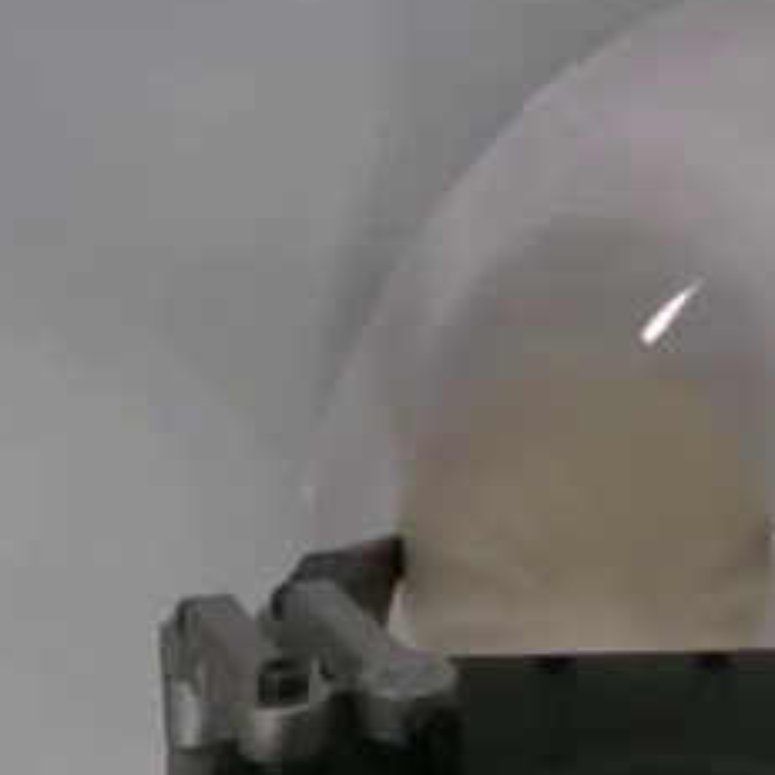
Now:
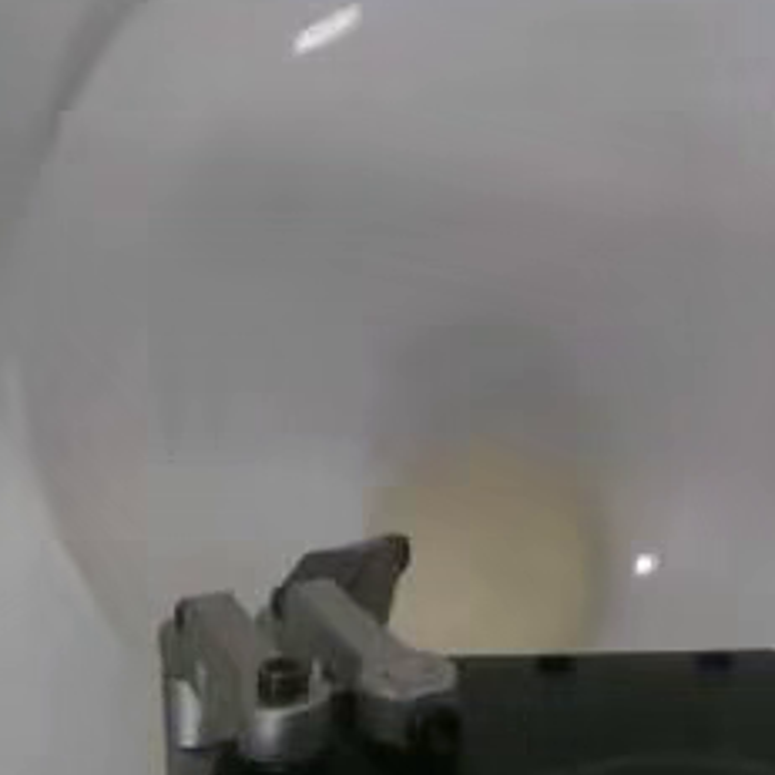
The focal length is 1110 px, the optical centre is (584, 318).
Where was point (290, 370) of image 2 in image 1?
hidden
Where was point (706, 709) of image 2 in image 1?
on the gripper
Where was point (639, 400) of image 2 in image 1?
out of view
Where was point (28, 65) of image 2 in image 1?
[307, 225]
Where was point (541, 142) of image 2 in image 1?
out of view
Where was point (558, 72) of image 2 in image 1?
out of view
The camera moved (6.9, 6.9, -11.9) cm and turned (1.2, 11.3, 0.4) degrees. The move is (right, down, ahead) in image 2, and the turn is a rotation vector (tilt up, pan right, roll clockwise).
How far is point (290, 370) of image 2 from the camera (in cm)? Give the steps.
In image 1: hidden, so can't triangulate
Depth by eye: about 37.1 cm
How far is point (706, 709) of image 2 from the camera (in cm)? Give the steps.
In image 1: it moves with the camera, so can't triangulate
Depth by eye: about 15.6 cm
